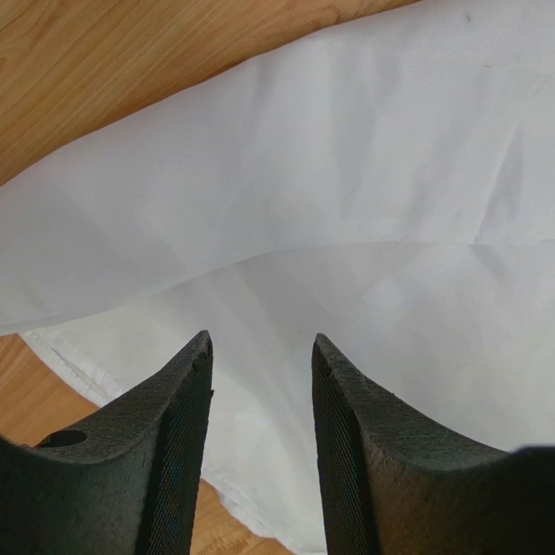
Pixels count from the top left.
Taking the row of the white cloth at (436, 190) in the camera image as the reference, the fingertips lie below it.
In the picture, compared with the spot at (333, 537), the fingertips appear higher.
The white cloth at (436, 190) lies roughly 6 inches from the fingertips.
